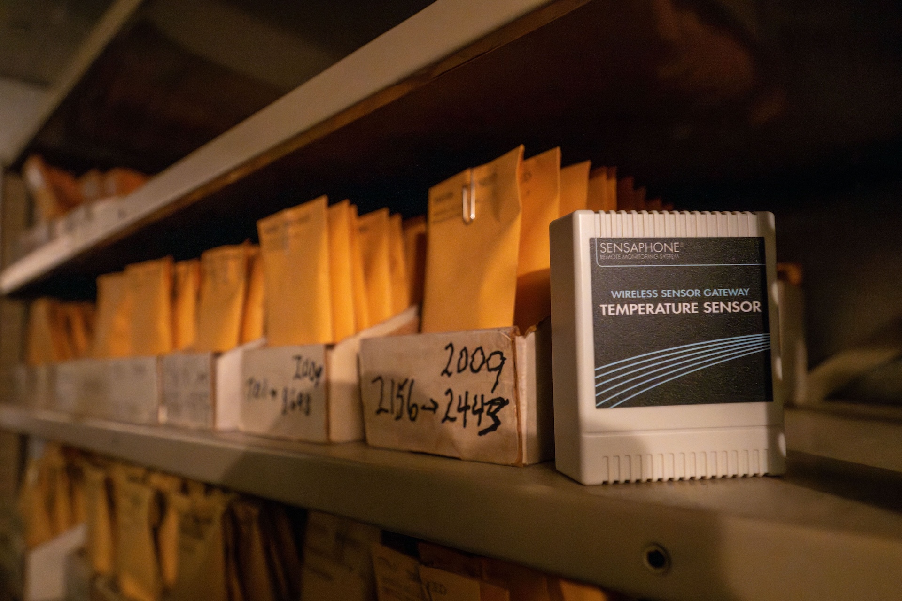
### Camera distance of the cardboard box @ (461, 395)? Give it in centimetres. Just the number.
29.9

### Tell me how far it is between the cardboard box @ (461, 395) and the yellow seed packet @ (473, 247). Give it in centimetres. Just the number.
8.8

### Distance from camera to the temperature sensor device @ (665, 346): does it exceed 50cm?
No

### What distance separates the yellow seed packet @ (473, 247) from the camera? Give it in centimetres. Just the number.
34.1

